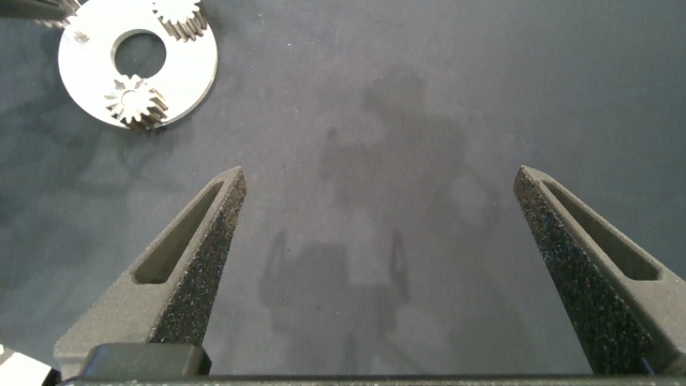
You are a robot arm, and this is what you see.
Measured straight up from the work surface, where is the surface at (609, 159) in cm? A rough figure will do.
Roughly 0cm

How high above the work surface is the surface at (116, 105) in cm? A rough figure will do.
Roughly 2cm

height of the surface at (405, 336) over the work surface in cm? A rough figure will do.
Roughly 0cm

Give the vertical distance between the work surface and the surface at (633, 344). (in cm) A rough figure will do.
Roughly 25cm

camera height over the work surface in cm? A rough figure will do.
Roughly 32cm

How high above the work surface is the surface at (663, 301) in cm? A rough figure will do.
Roughly 26cm

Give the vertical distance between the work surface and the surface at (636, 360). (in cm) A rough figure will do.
Roughly 25cm

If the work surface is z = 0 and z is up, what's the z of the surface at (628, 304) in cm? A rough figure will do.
Roughly 25cm

